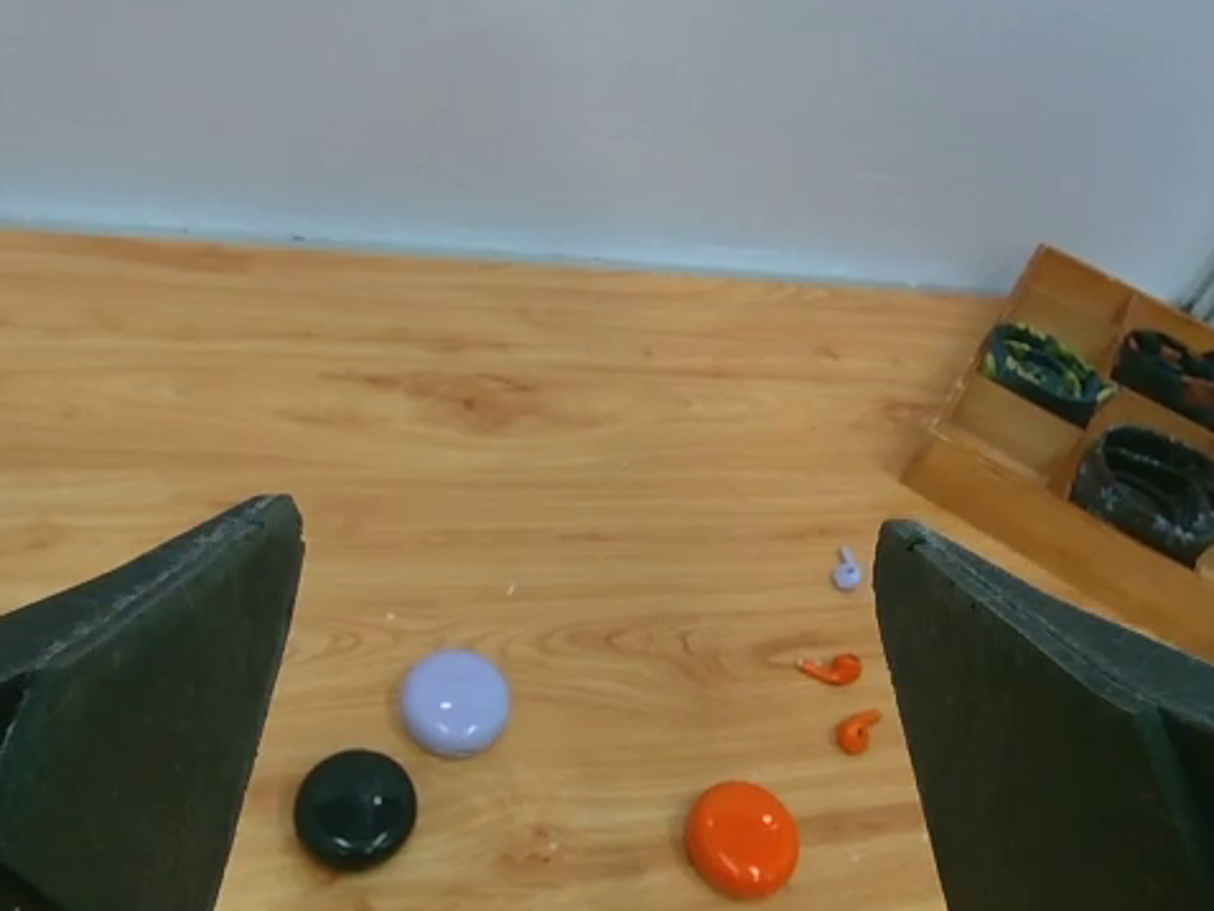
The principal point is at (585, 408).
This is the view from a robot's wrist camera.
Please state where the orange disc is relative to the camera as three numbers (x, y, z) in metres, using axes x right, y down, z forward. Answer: (0.067, 0.182, 0.426)
